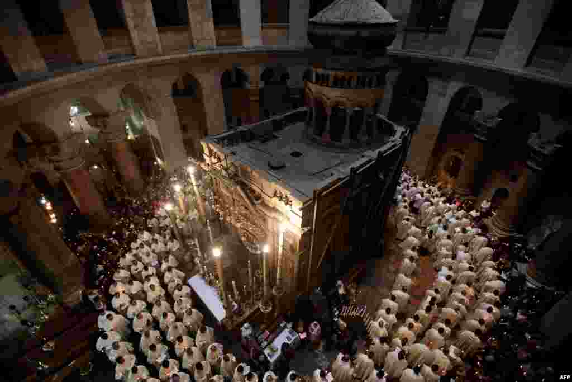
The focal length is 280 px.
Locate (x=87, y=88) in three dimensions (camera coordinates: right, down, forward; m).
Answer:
(-8.81, -4.56, 12.57)

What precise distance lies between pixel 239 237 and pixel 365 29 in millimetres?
9621

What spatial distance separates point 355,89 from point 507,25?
42.5 ft

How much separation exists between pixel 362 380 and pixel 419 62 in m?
16.7

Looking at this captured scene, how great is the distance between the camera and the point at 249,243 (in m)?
12.0

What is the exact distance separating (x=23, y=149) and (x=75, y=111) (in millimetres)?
19179

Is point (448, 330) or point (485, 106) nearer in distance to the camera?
point (448, 330)

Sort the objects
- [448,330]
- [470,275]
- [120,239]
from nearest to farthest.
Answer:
[448,330] < [470,275] < [120,239]

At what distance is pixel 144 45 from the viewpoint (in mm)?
14039

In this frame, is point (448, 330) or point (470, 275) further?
point (470, 275)

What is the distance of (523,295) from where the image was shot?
11391mm

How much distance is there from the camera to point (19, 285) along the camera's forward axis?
1053cm

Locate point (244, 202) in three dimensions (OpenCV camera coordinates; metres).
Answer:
(-1.58, 0.42, 10.77)

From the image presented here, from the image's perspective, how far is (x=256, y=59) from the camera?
16.8 m

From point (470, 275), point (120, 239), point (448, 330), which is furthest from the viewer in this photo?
point (120, 239)

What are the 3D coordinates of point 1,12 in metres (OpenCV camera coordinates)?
(-9.57, -6.01, 9.55)

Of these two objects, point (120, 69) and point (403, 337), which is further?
point (120, 69)

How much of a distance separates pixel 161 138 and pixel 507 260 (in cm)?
1925

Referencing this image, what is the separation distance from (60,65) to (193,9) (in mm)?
6758

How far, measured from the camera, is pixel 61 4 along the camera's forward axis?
11391mm

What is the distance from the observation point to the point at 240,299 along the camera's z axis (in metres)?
10.9

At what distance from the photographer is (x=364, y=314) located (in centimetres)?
1158

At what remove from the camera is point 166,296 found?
1183cm
